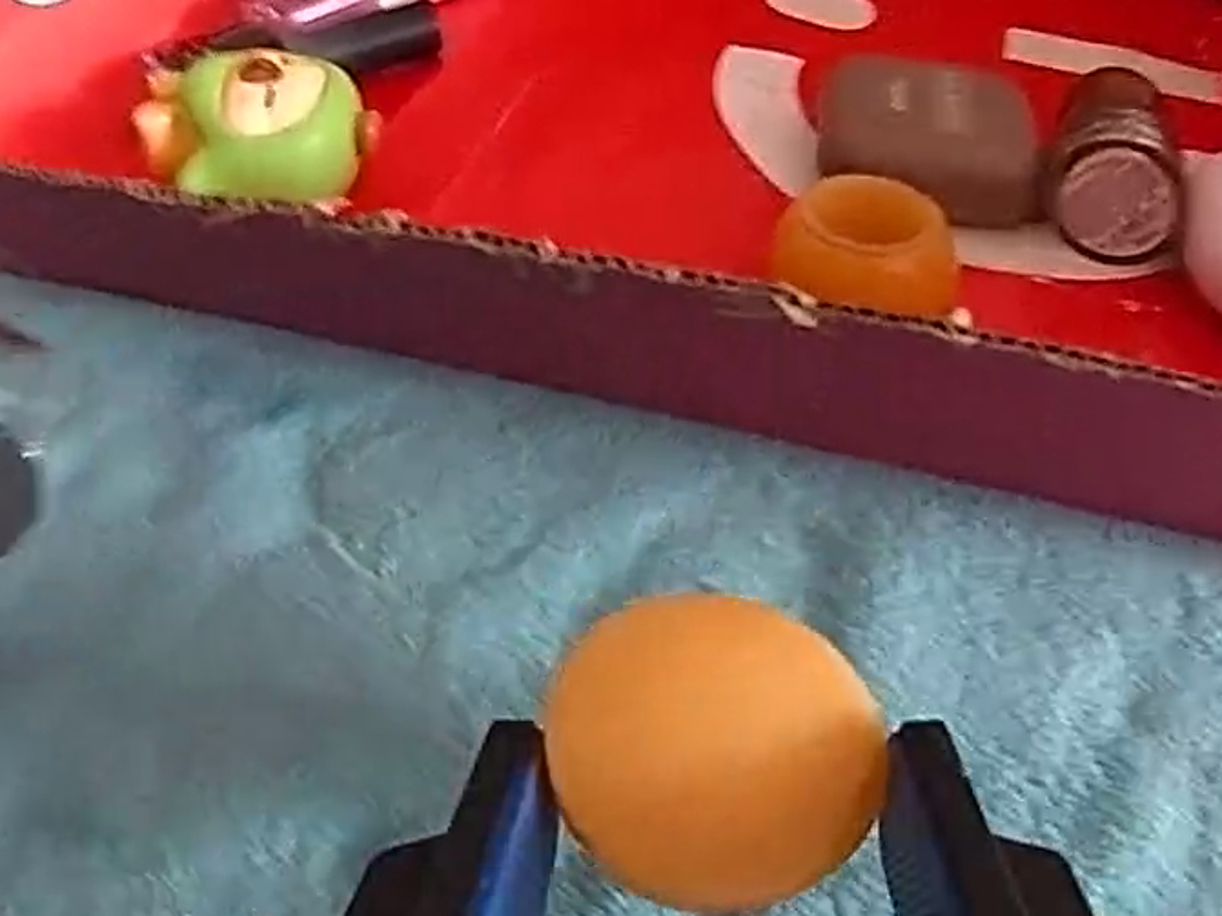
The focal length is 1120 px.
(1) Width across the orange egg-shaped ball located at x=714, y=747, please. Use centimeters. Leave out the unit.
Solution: 3.5
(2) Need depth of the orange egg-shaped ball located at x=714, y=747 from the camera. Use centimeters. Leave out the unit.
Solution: 10.9
